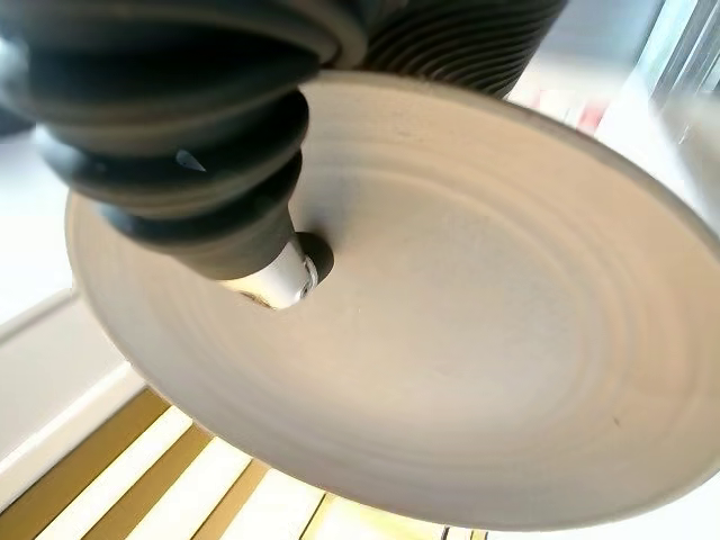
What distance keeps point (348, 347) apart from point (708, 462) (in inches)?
4.41

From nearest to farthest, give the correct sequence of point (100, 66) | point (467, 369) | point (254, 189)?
point (100, 66) → point (254, 189) → point (467, 369)

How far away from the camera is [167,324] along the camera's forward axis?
152 millimetres

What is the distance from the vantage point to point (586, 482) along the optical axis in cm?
12.3

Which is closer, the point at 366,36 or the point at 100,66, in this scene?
the point at 100,66

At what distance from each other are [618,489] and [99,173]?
0.161 metres

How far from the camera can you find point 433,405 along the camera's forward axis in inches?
6.12

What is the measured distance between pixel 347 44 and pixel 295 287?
0.058 metres

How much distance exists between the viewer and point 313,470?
205mm

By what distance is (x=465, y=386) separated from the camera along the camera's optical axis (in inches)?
5.40

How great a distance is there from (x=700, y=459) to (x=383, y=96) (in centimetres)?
11.9

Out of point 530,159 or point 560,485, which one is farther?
point 560,485

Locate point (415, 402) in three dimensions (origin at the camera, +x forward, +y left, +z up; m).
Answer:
(0.160, -0.033, -0.051)

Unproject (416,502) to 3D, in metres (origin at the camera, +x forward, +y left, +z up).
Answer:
(0.181, -0.038, -0.109)

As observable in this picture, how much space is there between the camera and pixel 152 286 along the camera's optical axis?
0.432 ft

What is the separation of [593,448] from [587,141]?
0.104 meters

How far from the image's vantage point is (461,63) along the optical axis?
0.093 metres

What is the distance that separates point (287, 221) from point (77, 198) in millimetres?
59

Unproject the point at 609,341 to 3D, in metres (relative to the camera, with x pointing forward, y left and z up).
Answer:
(0.099, -0.074, -0.015)

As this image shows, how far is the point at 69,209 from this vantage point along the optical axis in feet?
0.314

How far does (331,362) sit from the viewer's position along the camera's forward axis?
0.539 ft

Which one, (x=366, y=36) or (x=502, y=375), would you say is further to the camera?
(x=502, y=375)

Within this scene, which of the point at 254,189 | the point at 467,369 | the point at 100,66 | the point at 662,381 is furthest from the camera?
the point at 467,369
